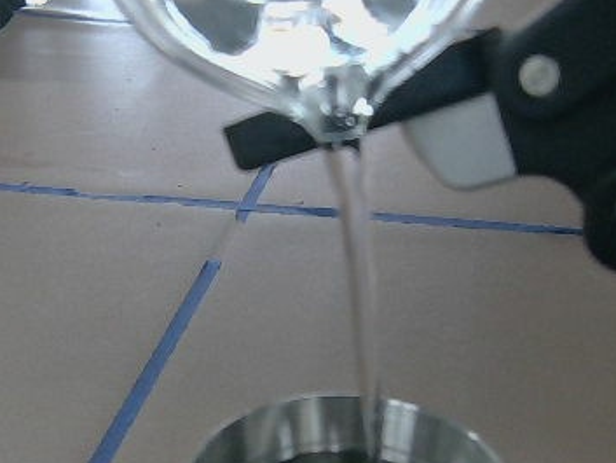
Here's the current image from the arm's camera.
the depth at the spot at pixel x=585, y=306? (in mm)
About 458 millimeters
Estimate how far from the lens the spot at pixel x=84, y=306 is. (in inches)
About 18.6 inches
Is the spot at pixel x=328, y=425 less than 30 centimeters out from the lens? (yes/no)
Yes
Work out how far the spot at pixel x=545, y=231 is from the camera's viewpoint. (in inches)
About 20.9 inches
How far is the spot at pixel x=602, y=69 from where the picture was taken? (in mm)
About 111 millimeters
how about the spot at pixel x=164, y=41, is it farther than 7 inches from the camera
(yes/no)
No
